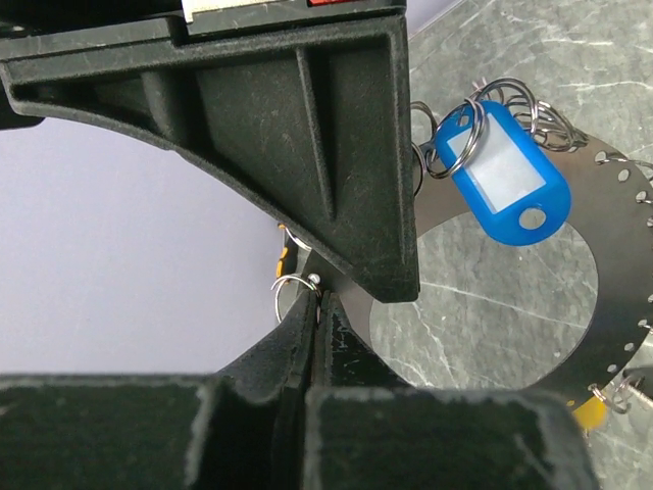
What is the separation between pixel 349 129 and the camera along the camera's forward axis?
115 mm

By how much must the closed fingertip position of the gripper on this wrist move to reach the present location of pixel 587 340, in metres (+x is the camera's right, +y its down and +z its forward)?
(0.104, 0.019, 0.020)

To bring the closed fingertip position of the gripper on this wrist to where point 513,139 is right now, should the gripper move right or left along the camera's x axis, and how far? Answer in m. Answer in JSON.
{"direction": "right", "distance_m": 0.050}

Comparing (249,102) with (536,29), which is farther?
(536,29)

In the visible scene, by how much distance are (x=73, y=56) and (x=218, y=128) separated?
0.037 m

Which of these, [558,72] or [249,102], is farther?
[558,72]

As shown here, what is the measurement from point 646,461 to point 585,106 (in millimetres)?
315

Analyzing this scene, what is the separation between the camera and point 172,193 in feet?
2.332

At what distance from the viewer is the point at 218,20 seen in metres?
0.099

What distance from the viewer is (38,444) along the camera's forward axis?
0.032 meters

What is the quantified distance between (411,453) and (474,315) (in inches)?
17.95

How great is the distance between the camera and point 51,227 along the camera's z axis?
595mm

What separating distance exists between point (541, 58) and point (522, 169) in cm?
45.3

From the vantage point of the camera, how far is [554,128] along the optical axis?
12.9 cm

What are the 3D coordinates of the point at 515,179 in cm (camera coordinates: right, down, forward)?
(4.8, -1.7, 10.9)

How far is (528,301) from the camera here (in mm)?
414

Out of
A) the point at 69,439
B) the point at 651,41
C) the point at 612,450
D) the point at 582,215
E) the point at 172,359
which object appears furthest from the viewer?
the point at 172,359

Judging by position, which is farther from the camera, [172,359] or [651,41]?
[172,359]

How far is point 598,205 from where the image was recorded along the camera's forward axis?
14.5cm

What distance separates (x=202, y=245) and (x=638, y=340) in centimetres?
64.3

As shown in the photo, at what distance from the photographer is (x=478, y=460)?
3.0 cm

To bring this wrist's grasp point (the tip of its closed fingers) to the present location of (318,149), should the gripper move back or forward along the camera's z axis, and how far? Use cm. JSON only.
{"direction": "back", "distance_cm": 3.5}

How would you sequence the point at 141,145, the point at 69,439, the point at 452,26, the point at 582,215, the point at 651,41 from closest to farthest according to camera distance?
1. the point at 69,439
2. the point at 582,215
3. the point at 651,41
4. the point at 452,26
5. the point at 141,145

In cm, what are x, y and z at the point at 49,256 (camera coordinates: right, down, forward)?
(-36.4, 1.6, 58.7)

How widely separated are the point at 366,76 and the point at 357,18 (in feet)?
0.047

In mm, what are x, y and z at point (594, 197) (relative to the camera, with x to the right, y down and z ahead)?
(90, -16, 143)

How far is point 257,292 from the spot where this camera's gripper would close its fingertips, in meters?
0.629
